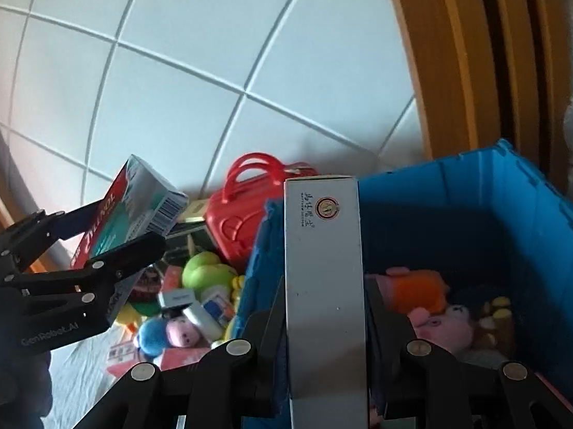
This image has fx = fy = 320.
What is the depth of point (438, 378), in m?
0.068
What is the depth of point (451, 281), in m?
0.595
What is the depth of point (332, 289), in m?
0.100
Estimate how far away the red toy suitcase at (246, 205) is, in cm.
80.6
